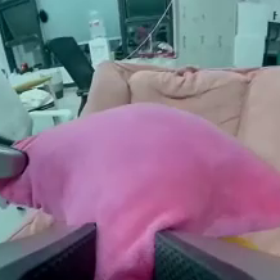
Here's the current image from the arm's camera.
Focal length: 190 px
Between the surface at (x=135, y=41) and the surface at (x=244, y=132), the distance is 3.4 meters.
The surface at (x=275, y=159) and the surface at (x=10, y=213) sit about 1.5 meters from each other.
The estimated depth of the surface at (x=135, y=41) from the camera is 3.4 meters.
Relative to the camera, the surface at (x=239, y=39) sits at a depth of 2.7 meters.
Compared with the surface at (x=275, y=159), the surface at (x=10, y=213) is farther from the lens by 0.8 meters.
